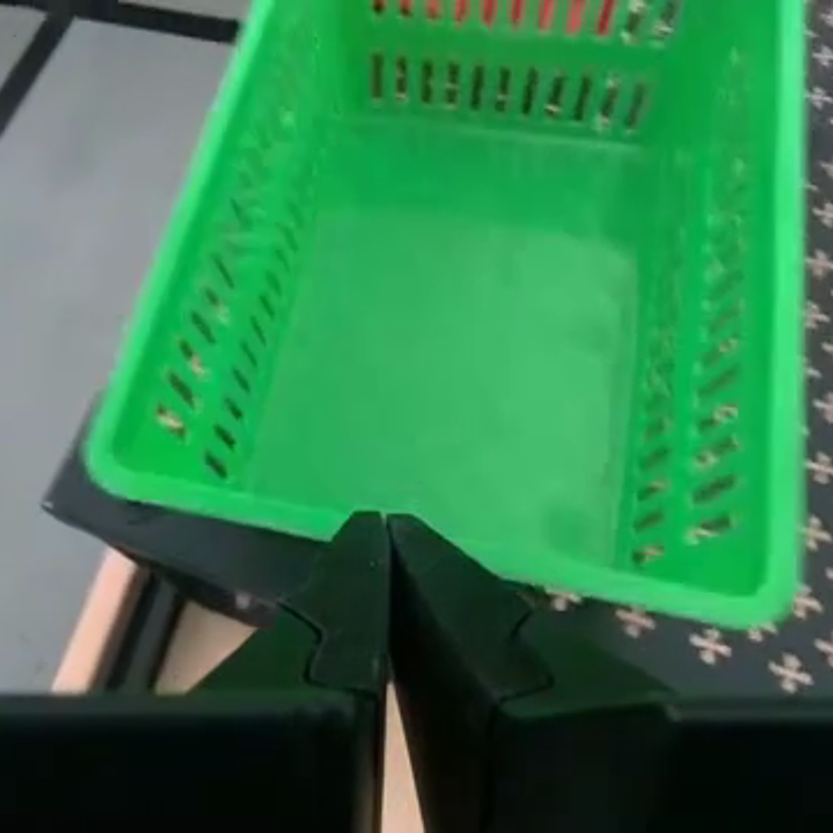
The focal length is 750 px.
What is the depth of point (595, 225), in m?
0.20
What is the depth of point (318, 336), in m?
0.20
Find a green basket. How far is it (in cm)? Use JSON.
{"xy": [463, 334], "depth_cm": 19.1}
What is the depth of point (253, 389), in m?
0.18
